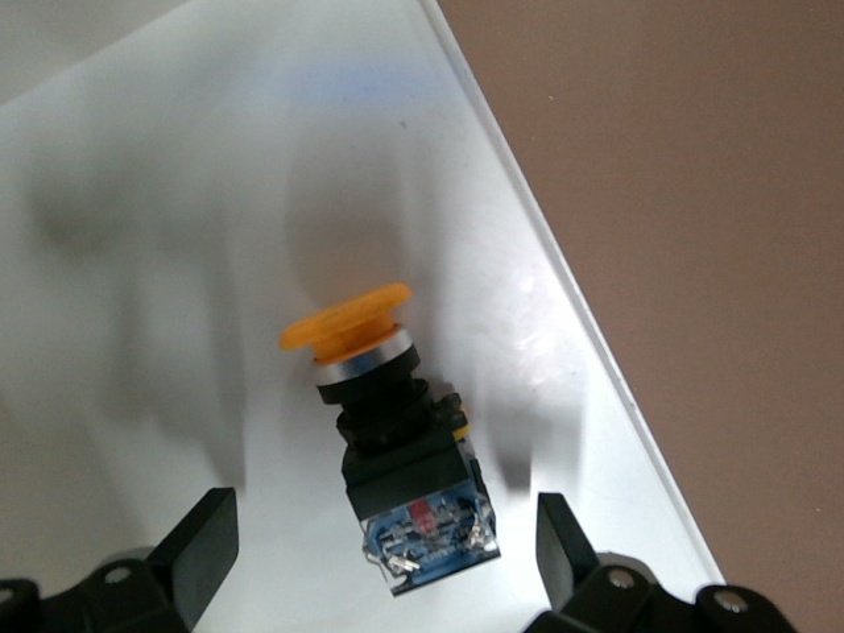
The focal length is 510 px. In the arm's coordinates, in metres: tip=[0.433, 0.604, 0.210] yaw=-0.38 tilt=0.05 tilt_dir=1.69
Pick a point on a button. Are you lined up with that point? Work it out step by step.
Button: pixel (389, 442)
Going straight down, the gripper lands at: (391, 504)
Gap right in the picture ≈ 0.001 m
Gap up in the picture ≈ 0.026 m
Picture right, in the arm's axes = (cos(yaw), sin(yaw)) = (cos(-0.38), sin(-0.38)) = (0.929, -0.371)
Picture up, in the arm's axes = (-sin(yaw), cos(yaw)) = (0.371, 0.929)
Move = gap right · picture right + gap up · picture up = 0.001 · (0.929, -0.371) + 0.026 · (0.371, 0.929) = (0.011, 0.024) m
Goal = tip + move = (0.433, 0.604) + (0.011, 0.024) = (0.444, 0.628) m
Length of the move = √(0.011² + 0.024²) = 0.026 m
Lined up (within 0.02 m)? 0.026 ≥ 0.02, so no
